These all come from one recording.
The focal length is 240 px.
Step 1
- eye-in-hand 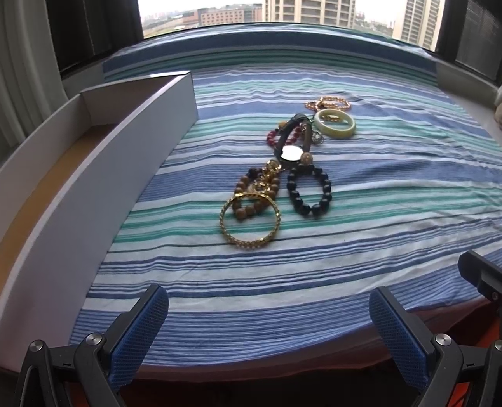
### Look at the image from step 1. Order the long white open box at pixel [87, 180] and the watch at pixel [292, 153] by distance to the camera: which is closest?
long white open box

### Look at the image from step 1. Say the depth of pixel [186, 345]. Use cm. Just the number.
17.9

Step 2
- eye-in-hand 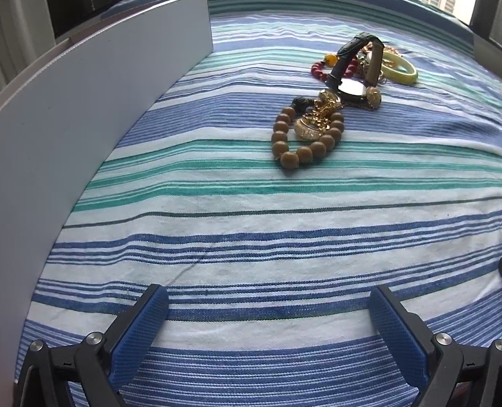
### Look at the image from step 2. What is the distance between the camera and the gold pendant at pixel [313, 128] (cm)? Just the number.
17.2

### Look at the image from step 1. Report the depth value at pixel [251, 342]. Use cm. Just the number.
18.1

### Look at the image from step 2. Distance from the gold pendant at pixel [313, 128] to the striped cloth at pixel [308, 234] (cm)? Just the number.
9.0

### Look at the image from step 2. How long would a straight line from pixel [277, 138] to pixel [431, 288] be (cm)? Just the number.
13.7

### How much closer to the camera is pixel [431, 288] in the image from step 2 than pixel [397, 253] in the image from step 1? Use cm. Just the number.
13.0

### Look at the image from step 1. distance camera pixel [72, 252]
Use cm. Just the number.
19.1

